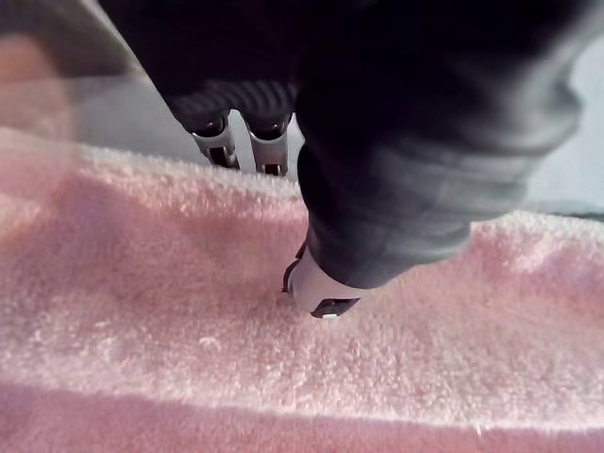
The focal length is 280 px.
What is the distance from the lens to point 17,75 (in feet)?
0.501

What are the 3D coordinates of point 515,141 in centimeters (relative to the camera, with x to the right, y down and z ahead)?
(3.7, -1.7, 5.2)

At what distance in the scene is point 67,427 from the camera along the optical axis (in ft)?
0.410

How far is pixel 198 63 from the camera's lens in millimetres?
81

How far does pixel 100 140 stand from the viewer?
0.568 ft

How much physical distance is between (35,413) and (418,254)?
0.177 m

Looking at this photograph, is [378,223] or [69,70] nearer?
[378,223]

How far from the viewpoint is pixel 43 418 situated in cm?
12.6

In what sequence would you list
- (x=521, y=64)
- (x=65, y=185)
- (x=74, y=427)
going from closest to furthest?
(x=521, y=64)
(x=74, y=427)
(x=65, y=185)

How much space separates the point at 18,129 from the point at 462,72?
0.728 ft

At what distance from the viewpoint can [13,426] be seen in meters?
0.124

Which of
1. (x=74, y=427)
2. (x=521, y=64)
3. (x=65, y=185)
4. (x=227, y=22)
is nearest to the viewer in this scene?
(x=521, y=64)

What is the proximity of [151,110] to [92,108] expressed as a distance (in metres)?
0.037

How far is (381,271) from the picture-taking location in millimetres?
81

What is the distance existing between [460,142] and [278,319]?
109 mm

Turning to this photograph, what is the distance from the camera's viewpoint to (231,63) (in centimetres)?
7.8

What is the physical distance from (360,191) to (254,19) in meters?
0.043

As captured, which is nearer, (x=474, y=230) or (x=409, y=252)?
(x=409, y=252)

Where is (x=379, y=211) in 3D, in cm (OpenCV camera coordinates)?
(1.5, -0.5, 6.3)

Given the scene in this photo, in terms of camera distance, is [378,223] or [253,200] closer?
[378,223]

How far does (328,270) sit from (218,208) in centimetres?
8.3

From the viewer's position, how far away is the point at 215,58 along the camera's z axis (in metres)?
0.077

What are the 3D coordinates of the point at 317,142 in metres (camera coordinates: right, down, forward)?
(0.002, -0.020, 0.062)
